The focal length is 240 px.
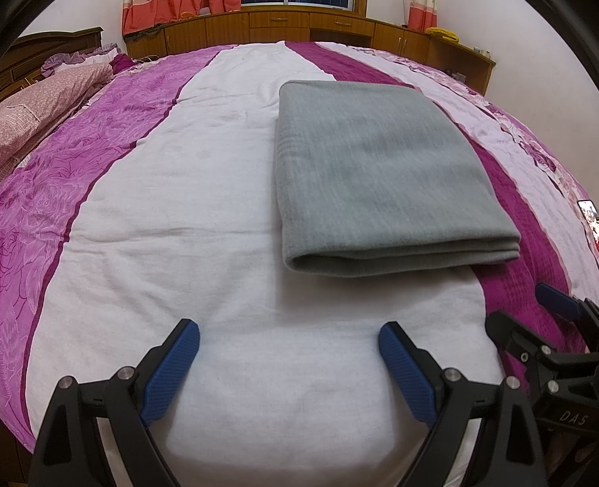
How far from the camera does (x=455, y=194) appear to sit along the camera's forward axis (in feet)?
0.399

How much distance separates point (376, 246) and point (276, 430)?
0.279 feet

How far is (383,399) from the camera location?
3.24 inches

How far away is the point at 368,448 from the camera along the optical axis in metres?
0.068

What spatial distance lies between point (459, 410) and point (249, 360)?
3.25 inches

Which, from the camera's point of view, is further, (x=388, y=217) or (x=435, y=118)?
(x=435, y=118)

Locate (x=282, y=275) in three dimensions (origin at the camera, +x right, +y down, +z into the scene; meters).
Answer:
(-0.008, 0.016, 0.118)

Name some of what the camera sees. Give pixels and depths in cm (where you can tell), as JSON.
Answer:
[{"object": "grey pants", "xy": [381, 172], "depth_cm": 12.7}, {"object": "bed", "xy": [160, 208], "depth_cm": 14.0}, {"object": "phone", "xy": [594, 232]}]

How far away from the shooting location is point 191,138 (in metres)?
0.209

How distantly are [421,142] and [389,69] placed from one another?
609mm

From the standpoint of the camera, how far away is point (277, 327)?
101 millimetres

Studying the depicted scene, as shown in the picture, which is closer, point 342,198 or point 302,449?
point 302,449

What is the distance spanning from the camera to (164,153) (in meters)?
0.190

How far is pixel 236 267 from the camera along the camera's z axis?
0.116 meters

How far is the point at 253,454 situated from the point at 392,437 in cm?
5.7

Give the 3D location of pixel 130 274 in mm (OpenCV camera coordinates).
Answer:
(-92, 16, 108)

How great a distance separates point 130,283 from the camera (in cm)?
10.4

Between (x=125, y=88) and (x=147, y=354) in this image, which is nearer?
(x=147, y=354)
